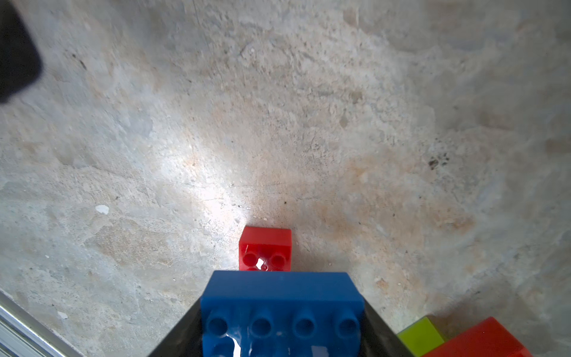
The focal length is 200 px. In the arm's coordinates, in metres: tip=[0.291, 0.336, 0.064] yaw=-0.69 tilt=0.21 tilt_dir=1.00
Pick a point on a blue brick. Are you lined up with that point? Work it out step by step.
Blue brick: at (284, 314)
Where the gripper would land: (279, 270)
Offset right in the picture ≈ 0.002 m
Offset up in the picture ≈ 0.016 m (measured parallel to the ground, though from here the point appears below the landing spot)
Picture right, in the arm's axes = (cos(yaw), sin(yaw)) = (cos(-0.69), sin(-0.69)) = (0.771, -0.637)
Picture up, in the arm's axes = (-sin(yaw), cos(yaw)) = (0.637, 0.771)
Move = offset right × picture right + offset up × picture up = 0.002 × (0.771, -0.637) + 0.016 × (0.637, 0.771) = (0.012, 0.011) m
Goal = tip + move = (0.291, 0.336) + (0.012, 0.011) = (0.303, 0.347) m
Distance to move = √(0.012² + 0.011²) = 0.016 m
Lined up (within 0.02 m)? 0.016 < 0.02, so yes
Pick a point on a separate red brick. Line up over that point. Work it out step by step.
Separate red brick: at (264, 243)
Where the gripper would land: (279, 270)
Offset right in the picture ≈ -0.009 m
Offset up in the picture ≈ 0.014 m
Picture right, in the arm's axes = (cos(yaw), sin(yaw)) = (cos(-0.69), sin(-0.69)) = (0.771, -0.637)
Picture up, in the arm's axes = (-sin(yaw), cos(yaw)) = (0.637, 0.771)
Move = offset right × picture right + offset up × picture up = -0.009 × (0.771, -0.637) + 0.014 × (0.637, 0.771) = (0.002, 0.017) m
Goal = tip + move = (0.291, 0.336) + (0.002, 0.017) = (0.293, 0.353) m
Distance to move = √(0.002² + 0.017²) = 0.017 m
Lined up before the move (within 0.02 m)? 0.017 < 0.02, so yes
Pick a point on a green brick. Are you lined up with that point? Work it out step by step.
Green brick: at (421, 337)
Where the gripper would land: (279, 270)
Offset right in the picture ≈ 0.102 m
Offset up in the picture ≈ -0.060 m
Picture right, in the arm's axes = (cos(yaw), sin(yaw)) = (cos(-0.69), sin(-0.69)) = (0.771, -0.637)
Picture up, in the arm's axes = (-sin(yaw), cos(yaw)) = (0.637, 0.771)
Move = offset right × picture right + offset up × picture up = 0.102 × (0.771, -0.637) + (-0.060) × (0.637, 0.771) = (0.040, -0.111) m
Goal = tip + move = (0.291, 0.336) + (0.040, -0.111) = (0.331, 0.225) m
Distance to move = √(0.040² + (-0.111)²) = 0.118 m
Lined up (within 0.02 m)? 0.118 ≥ 0.02, so no
